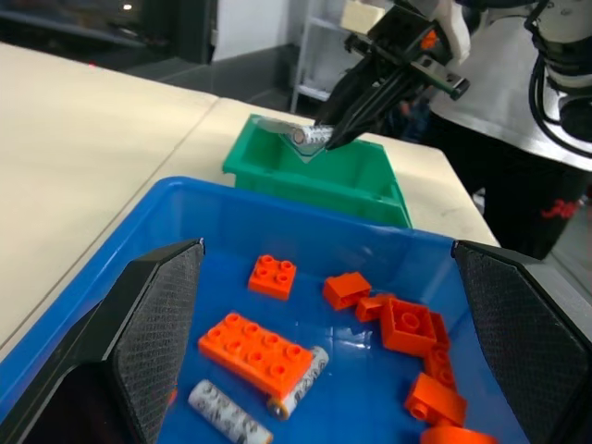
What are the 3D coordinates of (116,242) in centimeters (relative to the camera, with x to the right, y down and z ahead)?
(-9.9, 1.1, 20.0)

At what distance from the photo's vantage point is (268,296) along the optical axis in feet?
0.874

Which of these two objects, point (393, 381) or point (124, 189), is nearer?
point (393, 381)

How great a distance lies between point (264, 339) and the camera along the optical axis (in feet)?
0.703

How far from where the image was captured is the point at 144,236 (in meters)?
0.226

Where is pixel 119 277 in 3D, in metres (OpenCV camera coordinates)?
(-0.035, 0.011, 0.071)

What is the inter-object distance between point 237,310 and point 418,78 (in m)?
0.207

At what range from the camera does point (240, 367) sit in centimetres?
20.3

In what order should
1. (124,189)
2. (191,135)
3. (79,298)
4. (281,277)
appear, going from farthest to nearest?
(191,135), (124,189), (281,277), (79,298)

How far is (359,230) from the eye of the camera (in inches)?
10.82

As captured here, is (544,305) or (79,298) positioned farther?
(79,298)

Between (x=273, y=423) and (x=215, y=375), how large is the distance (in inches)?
1.68

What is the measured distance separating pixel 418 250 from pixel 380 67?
5.58 inches

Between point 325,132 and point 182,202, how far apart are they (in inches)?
4.96

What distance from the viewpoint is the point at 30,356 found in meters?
0.139

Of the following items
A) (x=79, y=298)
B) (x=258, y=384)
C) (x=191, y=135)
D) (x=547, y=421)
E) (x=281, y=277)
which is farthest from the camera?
(x=191, y=135)

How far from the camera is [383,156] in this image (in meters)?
0.381

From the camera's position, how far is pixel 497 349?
7.9 cm

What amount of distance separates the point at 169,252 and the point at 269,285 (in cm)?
18.7

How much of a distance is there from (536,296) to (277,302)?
210 mm

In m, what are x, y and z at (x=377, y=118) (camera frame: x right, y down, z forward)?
(0.061, -0.078, 0.271)

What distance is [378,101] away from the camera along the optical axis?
0.262m

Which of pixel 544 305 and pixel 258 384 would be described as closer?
pixel 544 305
